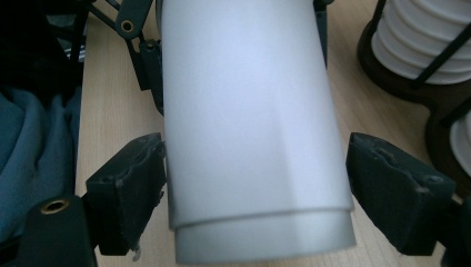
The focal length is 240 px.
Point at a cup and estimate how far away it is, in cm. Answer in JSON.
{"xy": [250, 128], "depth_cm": 7.1}
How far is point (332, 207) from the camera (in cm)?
6.9
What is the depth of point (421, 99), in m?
0.195
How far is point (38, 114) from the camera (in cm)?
23.3
